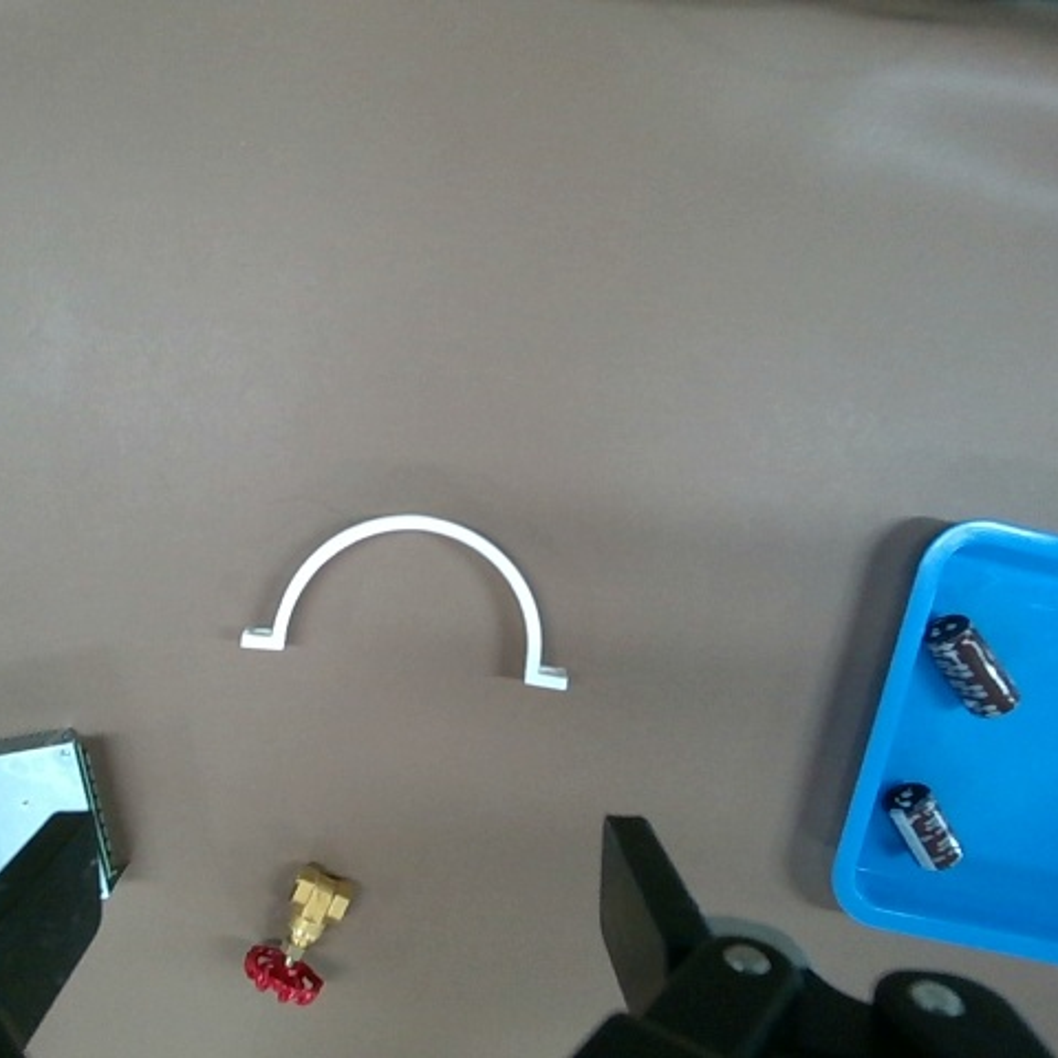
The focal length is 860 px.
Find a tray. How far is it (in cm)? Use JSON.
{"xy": [1017, 776], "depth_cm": 55.5}
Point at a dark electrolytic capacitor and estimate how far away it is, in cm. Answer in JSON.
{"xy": [957, 649], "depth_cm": 51.3}
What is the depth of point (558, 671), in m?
0.53
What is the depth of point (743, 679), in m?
0.54
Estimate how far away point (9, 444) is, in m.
0.52
